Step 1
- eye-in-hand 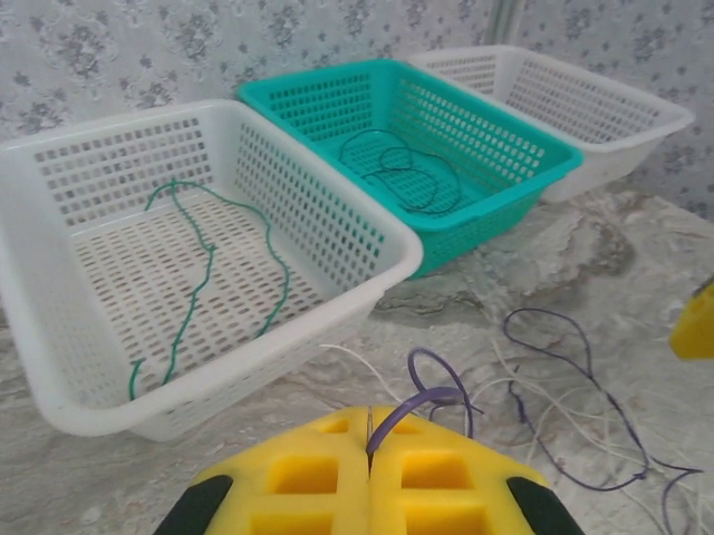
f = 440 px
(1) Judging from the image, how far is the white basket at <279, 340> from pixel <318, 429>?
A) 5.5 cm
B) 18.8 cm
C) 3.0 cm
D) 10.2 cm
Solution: B
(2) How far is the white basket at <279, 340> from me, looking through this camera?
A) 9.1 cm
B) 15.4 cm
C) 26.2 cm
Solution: C
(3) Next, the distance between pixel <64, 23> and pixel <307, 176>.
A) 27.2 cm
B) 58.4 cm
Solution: A
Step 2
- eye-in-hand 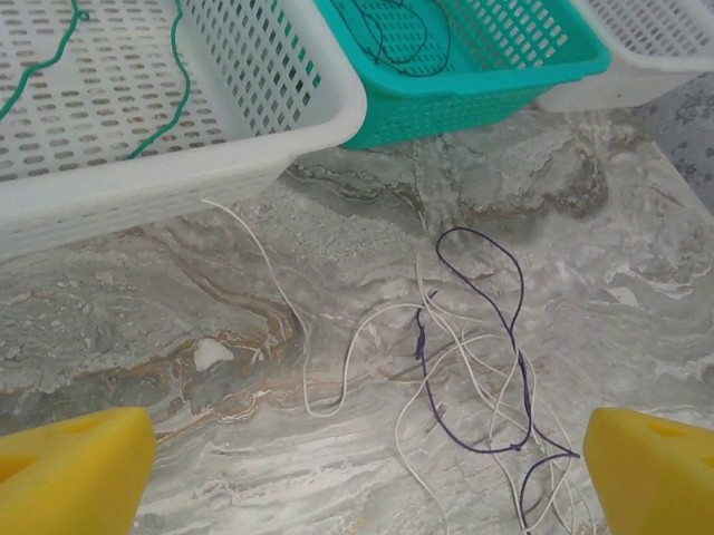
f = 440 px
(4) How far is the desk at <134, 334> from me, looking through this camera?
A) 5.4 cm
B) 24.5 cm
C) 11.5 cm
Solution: B
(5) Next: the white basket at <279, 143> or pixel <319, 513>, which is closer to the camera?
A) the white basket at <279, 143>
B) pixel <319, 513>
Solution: A
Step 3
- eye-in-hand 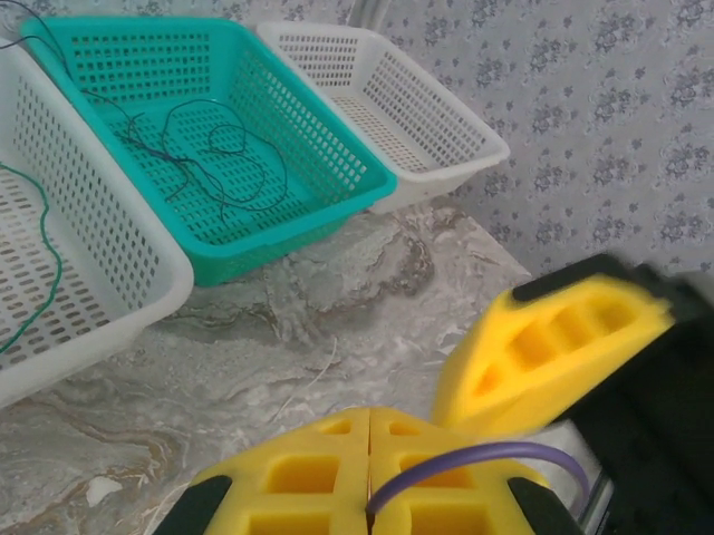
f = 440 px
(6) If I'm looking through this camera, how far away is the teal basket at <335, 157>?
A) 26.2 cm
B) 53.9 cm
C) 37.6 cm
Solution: B
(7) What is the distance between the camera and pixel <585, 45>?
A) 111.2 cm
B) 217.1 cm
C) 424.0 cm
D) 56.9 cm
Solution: D
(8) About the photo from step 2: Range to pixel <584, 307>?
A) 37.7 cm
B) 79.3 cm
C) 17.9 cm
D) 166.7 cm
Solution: A
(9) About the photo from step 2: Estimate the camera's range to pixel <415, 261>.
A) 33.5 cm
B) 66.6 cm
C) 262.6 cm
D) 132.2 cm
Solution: A
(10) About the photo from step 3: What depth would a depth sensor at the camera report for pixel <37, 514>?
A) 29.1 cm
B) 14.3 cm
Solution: A
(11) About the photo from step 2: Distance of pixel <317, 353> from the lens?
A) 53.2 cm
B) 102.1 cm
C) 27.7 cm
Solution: C
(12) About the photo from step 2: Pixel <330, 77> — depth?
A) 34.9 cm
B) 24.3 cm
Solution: B
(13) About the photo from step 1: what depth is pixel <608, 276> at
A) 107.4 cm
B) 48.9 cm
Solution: B
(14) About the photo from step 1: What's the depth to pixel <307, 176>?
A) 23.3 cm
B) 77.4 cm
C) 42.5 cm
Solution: C
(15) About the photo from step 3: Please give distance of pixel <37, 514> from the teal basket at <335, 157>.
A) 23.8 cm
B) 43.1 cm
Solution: B
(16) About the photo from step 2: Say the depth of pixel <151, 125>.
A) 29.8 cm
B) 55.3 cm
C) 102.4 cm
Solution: A
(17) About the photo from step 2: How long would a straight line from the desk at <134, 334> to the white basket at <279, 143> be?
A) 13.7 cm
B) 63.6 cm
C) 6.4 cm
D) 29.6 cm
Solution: A
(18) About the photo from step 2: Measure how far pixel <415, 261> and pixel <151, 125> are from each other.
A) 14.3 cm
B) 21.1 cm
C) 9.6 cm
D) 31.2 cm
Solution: B
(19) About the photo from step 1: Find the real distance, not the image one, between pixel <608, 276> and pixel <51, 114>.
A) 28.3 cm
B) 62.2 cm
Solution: B
